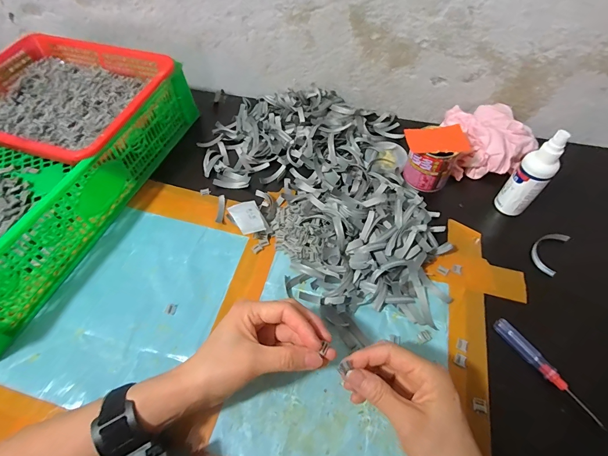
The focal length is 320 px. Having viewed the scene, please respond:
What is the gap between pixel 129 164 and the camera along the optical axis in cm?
48.8

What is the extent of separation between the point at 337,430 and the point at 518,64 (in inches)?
21.33

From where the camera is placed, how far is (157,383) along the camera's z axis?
11.22 inches

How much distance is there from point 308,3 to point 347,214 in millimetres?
325

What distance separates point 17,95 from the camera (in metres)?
0.54

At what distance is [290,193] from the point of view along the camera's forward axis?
0.48 meters

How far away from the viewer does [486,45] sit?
464mm

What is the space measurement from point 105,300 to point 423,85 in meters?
0.56

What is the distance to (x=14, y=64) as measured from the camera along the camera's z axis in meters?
0.54

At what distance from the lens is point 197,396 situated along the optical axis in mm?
275

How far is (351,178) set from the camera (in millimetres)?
493

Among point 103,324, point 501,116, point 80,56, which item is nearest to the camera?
point 103,324

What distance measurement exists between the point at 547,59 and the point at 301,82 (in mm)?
372

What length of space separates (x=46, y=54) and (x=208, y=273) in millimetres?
509

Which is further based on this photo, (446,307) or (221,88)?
(221,88)

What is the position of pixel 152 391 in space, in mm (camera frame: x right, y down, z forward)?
(-131, 141, 280)

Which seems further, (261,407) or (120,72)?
(120,72)

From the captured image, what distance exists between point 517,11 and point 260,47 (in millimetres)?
383

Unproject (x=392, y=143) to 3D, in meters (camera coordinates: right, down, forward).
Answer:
(0.143, -0.137, 0.525)

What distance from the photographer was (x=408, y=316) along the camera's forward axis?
0.38 metres

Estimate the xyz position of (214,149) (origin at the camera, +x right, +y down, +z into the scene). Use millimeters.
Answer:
(-151, -132, 546)

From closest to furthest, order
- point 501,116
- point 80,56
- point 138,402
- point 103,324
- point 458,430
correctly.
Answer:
point 458,430 < point 138,402 < point 103,324 < point 501,116 < point 80,56
